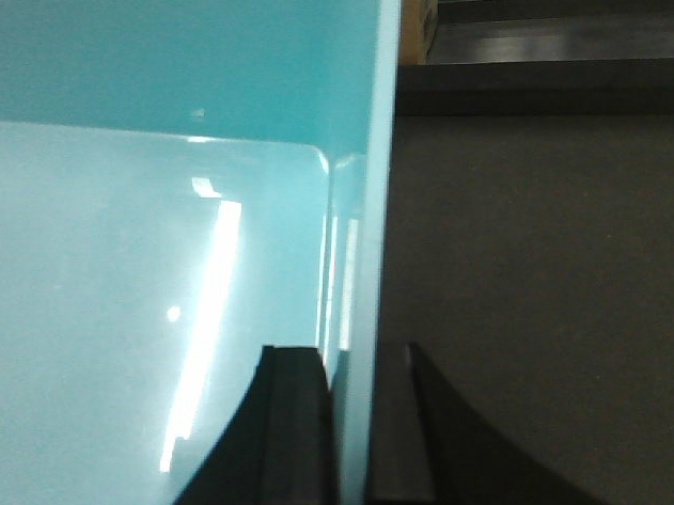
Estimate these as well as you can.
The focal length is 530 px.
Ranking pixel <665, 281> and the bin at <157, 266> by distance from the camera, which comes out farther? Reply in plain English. Pixel <665, 281> is more distant.
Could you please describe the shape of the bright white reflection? A long, thin, slanted streak.
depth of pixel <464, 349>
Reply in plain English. Somewhere near 51.8 cm.
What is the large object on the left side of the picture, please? A turquoise bin or tray.
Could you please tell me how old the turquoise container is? Sorry, its age can't be told from this photo.
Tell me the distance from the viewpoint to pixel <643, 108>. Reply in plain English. 67.9 cm or so.
